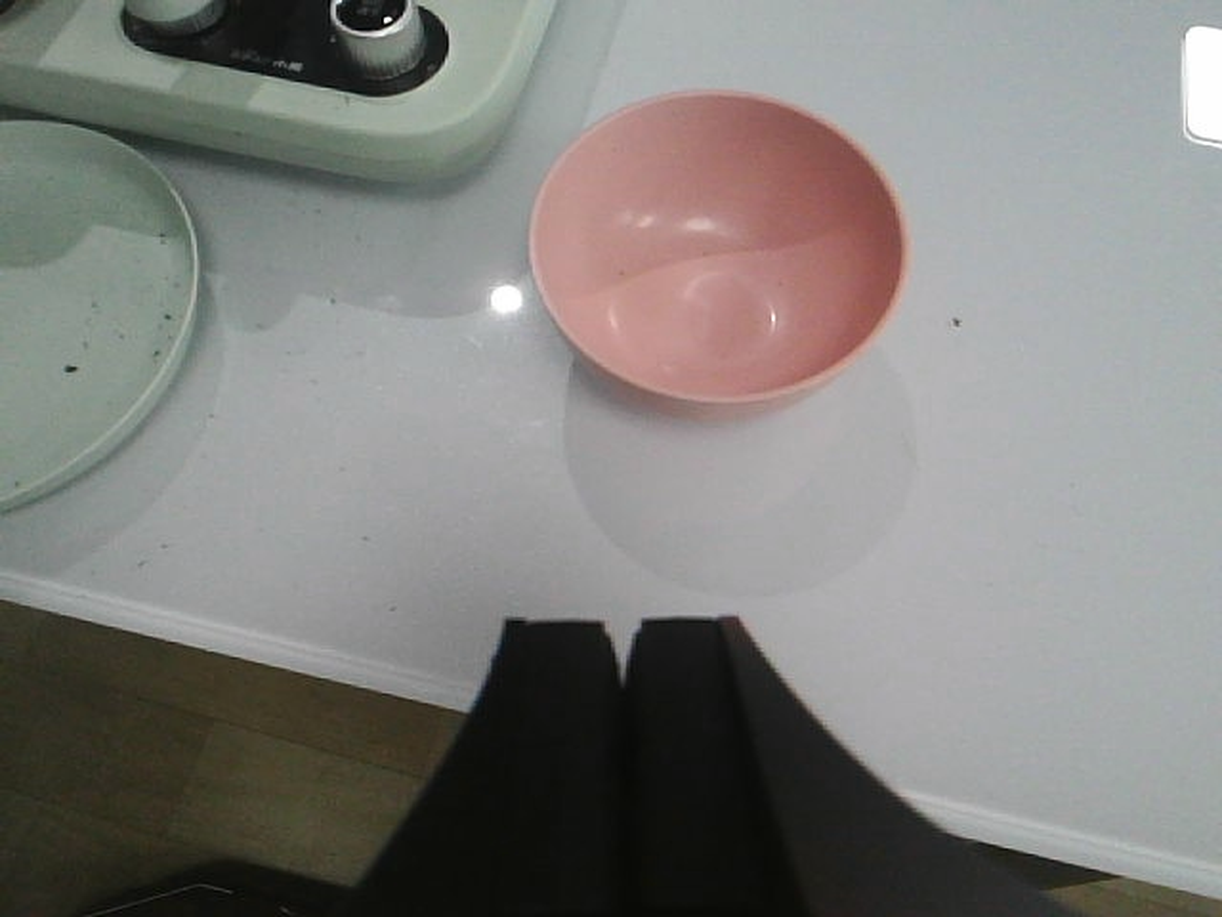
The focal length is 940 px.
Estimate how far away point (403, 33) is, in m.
0.35
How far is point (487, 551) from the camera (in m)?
0.35
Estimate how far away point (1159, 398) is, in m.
0.37
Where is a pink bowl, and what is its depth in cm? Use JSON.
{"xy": [715, 249], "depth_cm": 38.7}
